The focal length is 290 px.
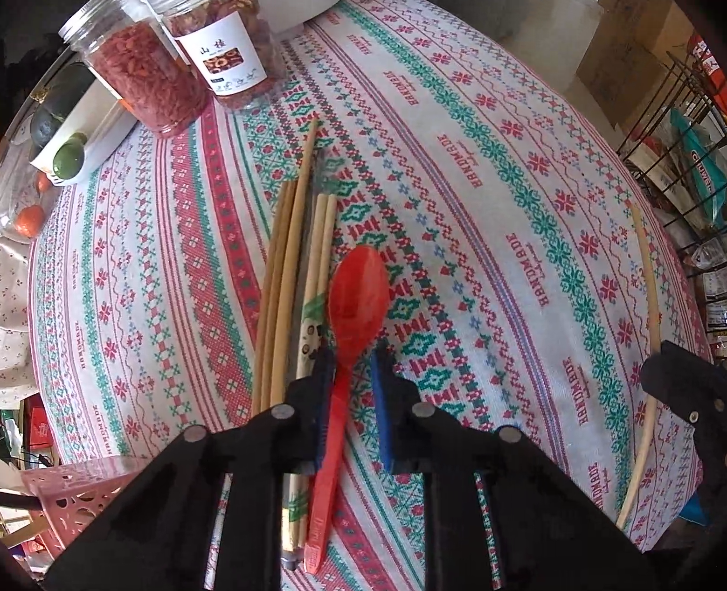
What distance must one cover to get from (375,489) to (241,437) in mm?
84

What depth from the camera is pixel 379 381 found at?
0.322 feet

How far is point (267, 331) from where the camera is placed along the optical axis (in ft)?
0.429

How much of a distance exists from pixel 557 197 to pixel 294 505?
8.56 inches

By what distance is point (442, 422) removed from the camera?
0.075 m

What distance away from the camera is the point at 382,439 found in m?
0.078

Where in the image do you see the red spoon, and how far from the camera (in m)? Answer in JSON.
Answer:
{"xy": [357, 295], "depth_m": 0.126}

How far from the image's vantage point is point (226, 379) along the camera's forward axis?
13.3 cm

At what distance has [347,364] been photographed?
123mm

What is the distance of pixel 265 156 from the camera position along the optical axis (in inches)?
6.08

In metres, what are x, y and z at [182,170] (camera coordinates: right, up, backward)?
(-0.128, 0.088, -0.160)

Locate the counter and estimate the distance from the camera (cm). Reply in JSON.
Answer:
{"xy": [481, 187], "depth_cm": 13.9}

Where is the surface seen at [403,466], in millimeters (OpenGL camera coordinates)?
(11, -46, -67)

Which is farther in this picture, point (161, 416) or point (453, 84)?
point (453, 84)

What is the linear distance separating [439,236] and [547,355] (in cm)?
8.2

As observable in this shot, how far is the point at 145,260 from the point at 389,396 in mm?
174

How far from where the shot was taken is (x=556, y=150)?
0.138m

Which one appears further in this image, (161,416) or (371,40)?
(371,40)
